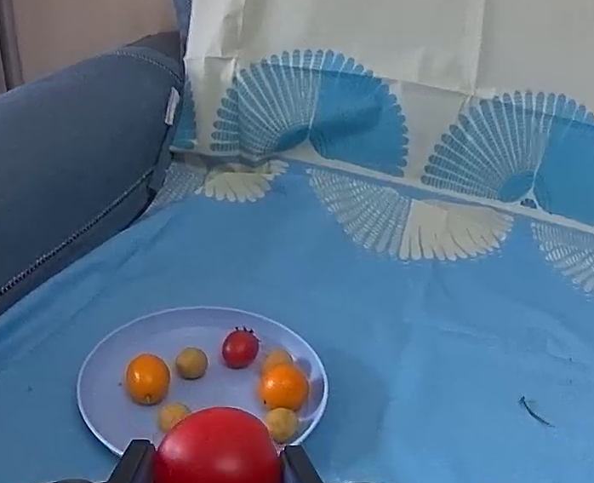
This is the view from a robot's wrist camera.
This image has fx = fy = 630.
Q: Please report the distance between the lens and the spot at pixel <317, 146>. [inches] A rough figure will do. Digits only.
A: 33
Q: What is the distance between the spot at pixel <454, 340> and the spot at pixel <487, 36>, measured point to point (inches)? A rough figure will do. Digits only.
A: 16
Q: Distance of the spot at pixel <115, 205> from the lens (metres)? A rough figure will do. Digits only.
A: 0.75
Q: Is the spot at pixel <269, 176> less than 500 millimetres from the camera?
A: no
